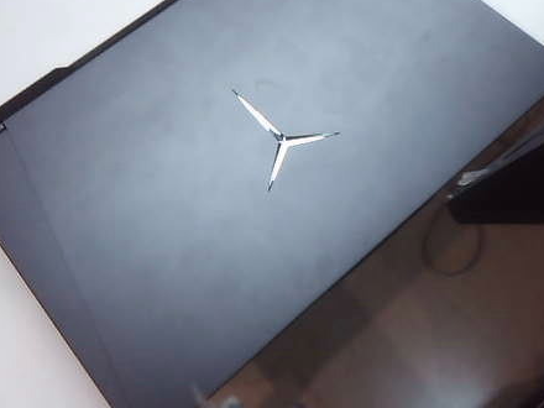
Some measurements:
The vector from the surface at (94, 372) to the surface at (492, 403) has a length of 85.2 centimeters.
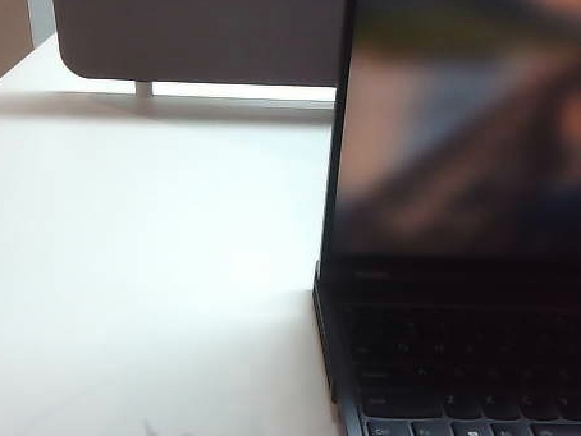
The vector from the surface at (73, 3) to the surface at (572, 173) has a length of 58.4 centimeters.
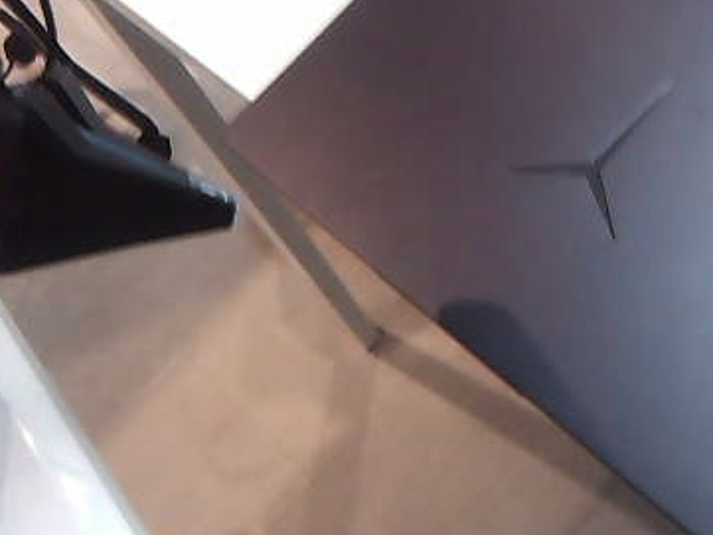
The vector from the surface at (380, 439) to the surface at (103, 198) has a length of 91.7 centimeters.
